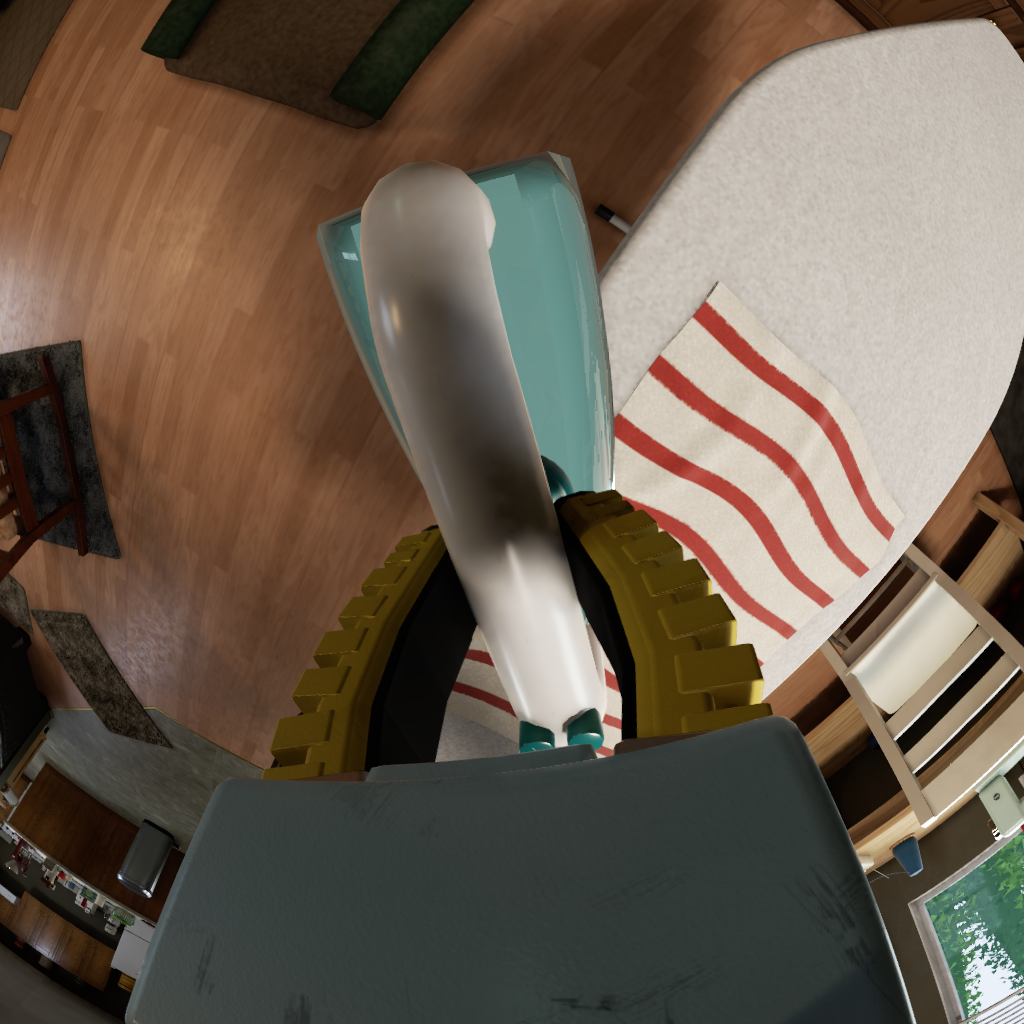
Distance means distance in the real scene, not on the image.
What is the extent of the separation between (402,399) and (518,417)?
25 mm

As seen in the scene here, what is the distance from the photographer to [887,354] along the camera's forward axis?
0.263 metres

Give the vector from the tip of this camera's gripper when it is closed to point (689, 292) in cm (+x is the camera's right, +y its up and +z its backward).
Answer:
(10.8, 15.0, -11.8)

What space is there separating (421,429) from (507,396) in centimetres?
1.9

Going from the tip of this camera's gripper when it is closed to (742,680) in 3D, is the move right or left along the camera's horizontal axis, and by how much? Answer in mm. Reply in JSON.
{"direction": "right", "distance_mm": 32}

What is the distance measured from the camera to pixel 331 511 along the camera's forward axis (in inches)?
51.66

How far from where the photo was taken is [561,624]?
0.406 ft

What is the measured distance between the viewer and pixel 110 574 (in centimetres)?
146.0

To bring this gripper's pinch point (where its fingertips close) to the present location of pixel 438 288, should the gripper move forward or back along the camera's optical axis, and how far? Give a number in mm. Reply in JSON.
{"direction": "back", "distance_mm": 54}

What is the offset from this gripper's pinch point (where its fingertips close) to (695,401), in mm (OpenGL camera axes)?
(118, 86, -146)

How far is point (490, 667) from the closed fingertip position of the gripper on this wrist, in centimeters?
27.8

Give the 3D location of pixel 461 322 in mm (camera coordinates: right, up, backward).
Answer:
(-10, 37, -87)

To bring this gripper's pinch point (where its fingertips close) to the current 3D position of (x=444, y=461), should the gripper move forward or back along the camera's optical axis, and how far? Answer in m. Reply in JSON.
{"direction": "back", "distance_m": 0.041}

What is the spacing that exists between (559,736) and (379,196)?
6.49 inches

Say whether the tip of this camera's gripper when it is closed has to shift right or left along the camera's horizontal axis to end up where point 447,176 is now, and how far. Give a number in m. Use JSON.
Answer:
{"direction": "left", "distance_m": 0.017}

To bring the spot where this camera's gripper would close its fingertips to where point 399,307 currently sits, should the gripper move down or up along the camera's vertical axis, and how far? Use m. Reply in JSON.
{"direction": "up", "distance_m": 0.055}

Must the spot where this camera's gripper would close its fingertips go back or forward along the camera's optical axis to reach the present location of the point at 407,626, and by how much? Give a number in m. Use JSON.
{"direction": "back", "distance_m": 0.039}

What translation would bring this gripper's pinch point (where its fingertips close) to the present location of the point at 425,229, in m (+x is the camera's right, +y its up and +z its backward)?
(-0.020, 0.073, 0.053)

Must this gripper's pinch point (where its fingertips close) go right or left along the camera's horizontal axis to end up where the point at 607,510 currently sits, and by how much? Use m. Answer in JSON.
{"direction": "right", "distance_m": 0.023}

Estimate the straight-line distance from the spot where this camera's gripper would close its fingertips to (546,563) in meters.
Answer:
0.026
